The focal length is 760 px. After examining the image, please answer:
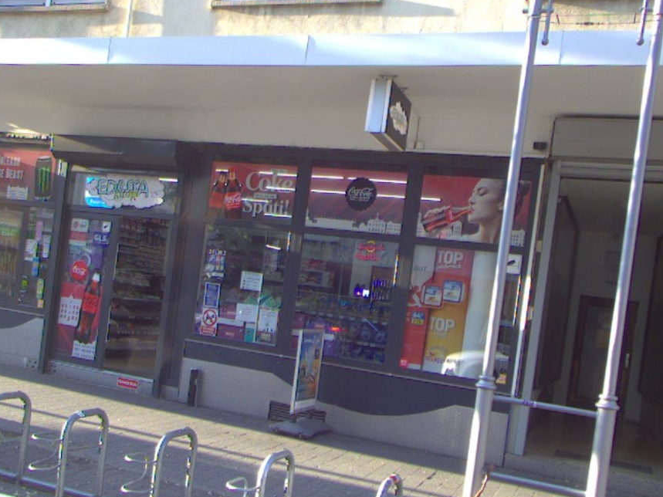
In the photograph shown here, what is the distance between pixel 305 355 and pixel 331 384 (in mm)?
645

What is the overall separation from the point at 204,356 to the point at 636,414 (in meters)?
7.62

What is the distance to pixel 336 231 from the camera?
913cm

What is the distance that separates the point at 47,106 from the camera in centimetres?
1082

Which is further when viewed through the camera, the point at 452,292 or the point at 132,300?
the point at 132,300

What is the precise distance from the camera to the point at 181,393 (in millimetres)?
9647

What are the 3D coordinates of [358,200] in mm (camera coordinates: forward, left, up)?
(9001, -301, 530)

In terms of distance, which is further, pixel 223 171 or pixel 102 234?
pixel 102 234

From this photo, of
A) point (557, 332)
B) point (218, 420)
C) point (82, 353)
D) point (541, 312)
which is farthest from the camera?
point (557, 332)

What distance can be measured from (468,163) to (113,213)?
478cm

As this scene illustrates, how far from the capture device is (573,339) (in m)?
13.4

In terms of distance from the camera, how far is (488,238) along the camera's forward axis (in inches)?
336

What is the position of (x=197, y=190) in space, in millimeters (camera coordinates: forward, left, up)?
(9876, 1747, 717)

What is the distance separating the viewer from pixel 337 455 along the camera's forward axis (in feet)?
25.5

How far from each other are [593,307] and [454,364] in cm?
596

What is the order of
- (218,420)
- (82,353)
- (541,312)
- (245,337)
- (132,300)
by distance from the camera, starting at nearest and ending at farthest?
(541,312), (218,420), (245,337), (82,353), (132,300)

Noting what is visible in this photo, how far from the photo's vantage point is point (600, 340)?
13.6 metres

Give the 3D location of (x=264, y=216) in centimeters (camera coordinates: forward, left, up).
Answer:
(951, 84, 38)

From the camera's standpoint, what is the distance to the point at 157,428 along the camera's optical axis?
25.5ft

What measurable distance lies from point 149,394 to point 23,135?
414 centimetres

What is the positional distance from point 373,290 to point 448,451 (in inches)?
230

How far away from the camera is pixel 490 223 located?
8.52 metres

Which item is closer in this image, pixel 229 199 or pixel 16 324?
pixel 229 199
